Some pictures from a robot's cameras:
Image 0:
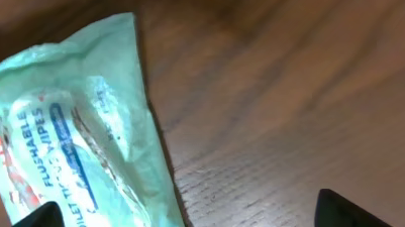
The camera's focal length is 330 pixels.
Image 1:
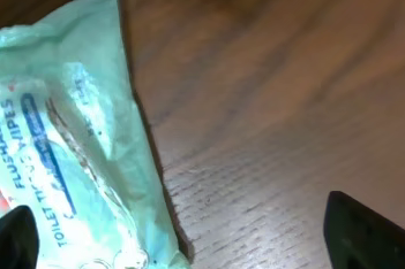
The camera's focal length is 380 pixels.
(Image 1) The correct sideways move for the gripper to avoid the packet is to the right.
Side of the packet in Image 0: left.
